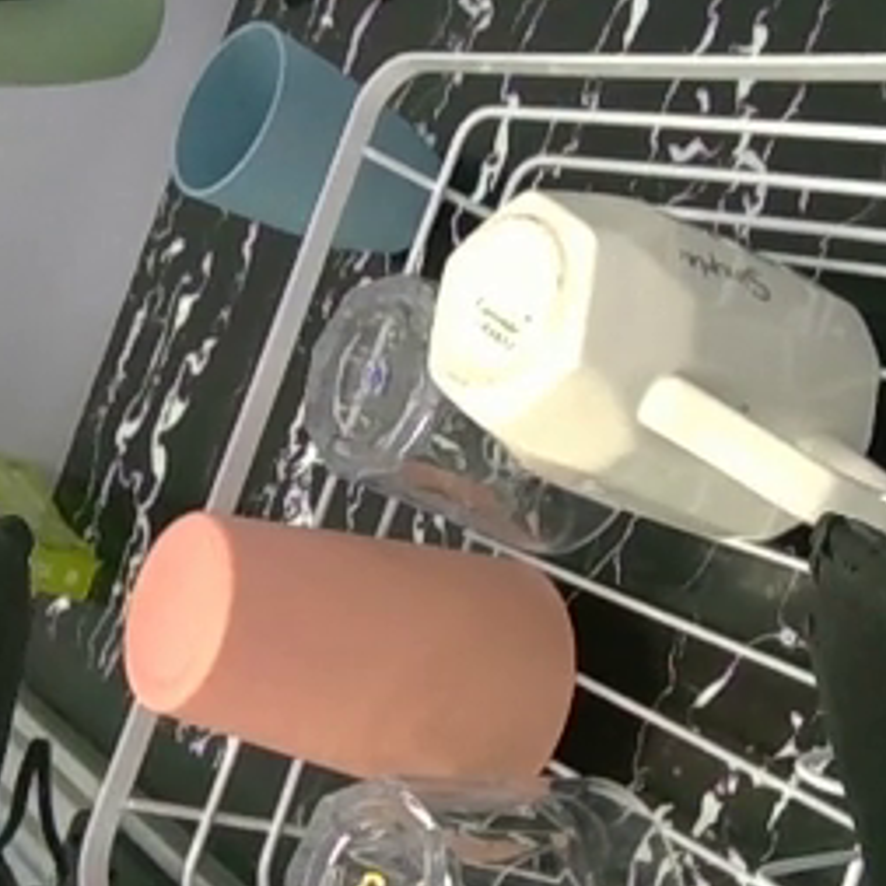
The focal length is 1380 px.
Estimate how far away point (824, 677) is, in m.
0.141
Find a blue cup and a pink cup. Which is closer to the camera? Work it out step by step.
Blue cup: at (250, 82), depth ≈ 60.1 cm
Pink cup: at (358, 656), depth ≈ 40.5 cm
Depths: 40.5 < 60.1
Answer: pink cup
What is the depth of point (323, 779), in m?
0.557
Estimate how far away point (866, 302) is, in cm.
43.6
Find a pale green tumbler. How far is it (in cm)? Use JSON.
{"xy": [96, 29], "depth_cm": 48.2}
